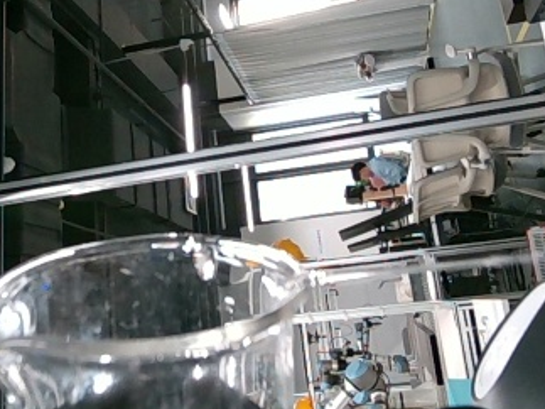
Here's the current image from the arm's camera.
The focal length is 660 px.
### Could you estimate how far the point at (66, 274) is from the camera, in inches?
I'd estimate 5.0 inches.

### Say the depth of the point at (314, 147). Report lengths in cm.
Around 123.0 centimetres.

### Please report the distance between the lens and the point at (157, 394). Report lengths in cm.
About 9.6 centimetres.

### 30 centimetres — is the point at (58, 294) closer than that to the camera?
yes

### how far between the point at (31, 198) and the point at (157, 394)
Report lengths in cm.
Estimated: 129.0 centimetres.

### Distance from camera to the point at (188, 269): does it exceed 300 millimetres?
no

